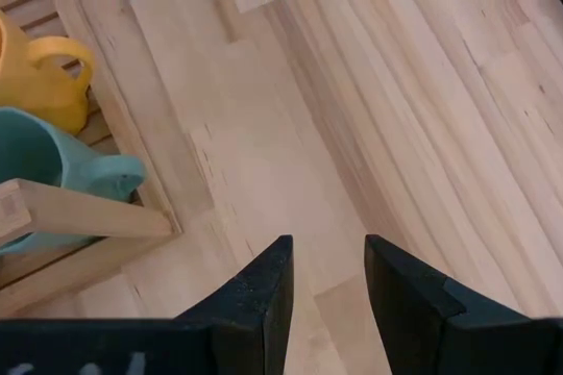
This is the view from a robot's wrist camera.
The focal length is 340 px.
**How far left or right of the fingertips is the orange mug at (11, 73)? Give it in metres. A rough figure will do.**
0.20 metres left

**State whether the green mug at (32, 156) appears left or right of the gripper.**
left

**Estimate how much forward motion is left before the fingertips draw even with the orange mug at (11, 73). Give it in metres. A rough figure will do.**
0.13 metres

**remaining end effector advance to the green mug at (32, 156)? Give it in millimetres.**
134 millimetres

